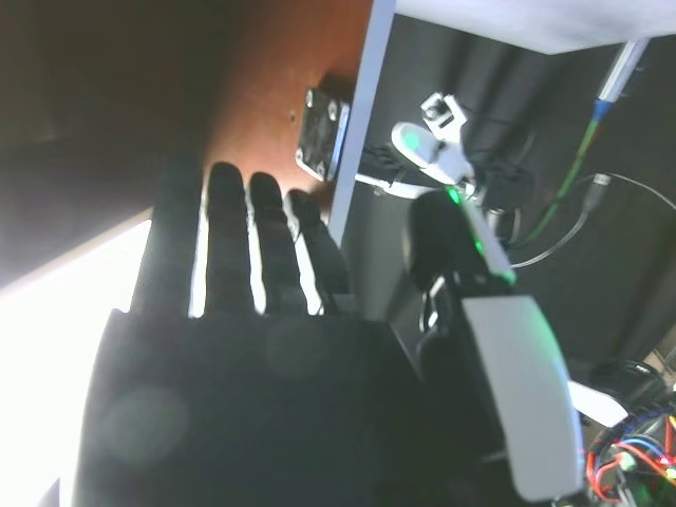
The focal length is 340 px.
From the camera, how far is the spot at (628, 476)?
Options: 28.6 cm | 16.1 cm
28.6 cm
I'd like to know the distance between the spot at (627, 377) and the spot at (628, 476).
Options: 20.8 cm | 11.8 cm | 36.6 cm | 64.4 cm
20.8 cm
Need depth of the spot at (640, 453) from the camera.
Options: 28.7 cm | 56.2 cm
28.7 cm
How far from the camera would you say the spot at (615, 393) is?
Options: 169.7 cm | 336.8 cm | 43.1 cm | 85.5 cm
43.1 cm
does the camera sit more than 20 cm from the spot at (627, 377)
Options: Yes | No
Yes
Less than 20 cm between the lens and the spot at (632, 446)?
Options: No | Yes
No
